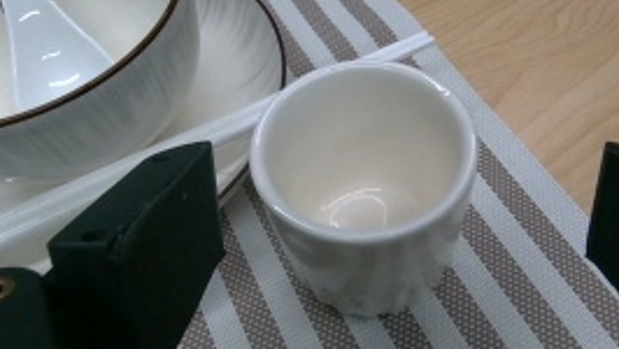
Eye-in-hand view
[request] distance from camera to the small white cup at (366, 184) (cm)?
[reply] 19.5 cm
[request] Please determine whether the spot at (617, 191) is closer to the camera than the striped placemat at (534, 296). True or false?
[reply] True
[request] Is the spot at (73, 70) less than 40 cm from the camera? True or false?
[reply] True
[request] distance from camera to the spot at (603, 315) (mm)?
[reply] 168 mm
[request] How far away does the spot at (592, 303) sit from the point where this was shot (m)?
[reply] 0.171 m
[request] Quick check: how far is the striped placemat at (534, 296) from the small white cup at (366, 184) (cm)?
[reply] 7.5 cm
